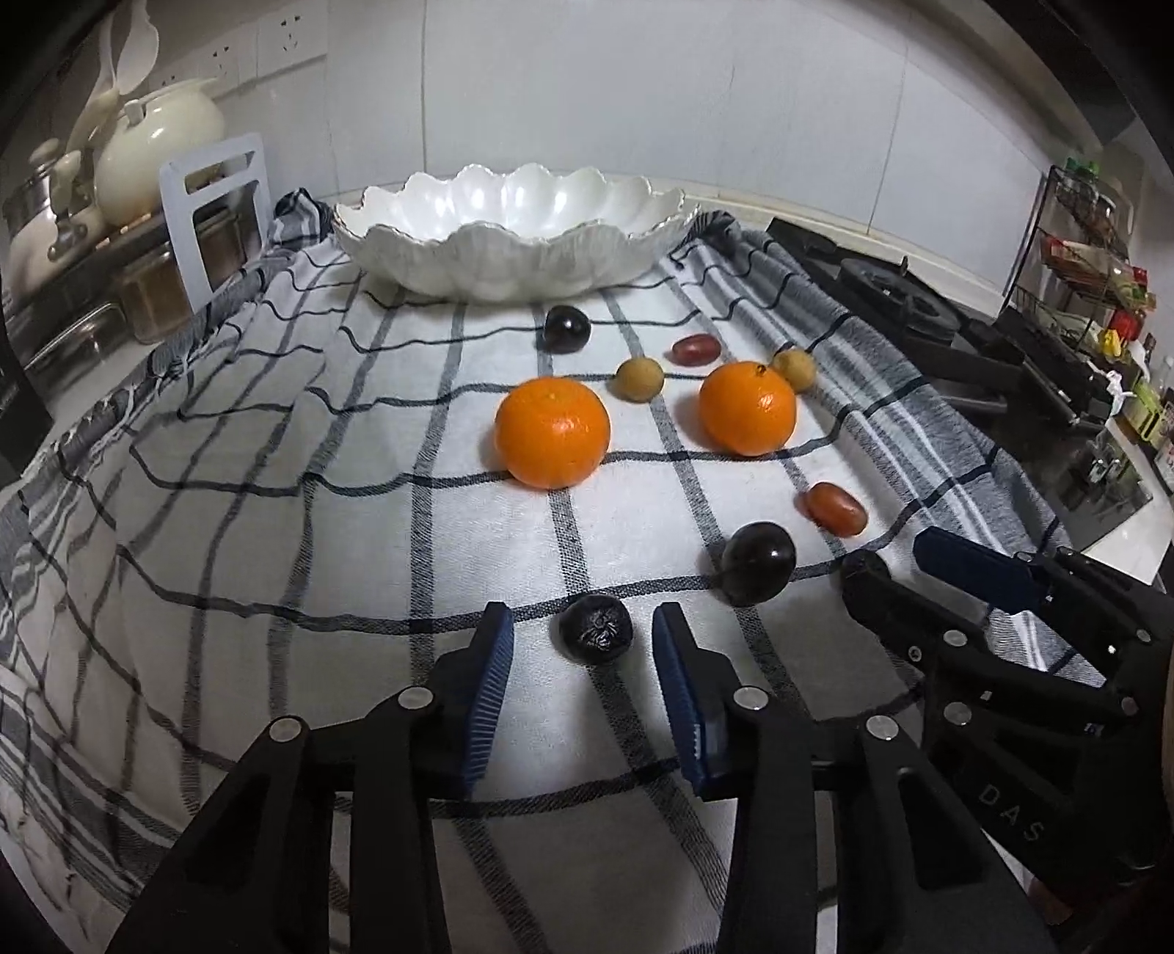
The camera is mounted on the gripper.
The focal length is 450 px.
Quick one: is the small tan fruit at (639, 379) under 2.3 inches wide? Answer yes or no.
yes

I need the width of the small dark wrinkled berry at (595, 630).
0.9 inches

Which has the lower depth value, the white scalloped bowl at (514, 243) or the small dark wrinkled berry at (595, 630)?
the small dark wrinkled berry

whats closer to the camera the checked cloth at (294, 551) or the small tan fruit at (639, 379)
the checked cloth

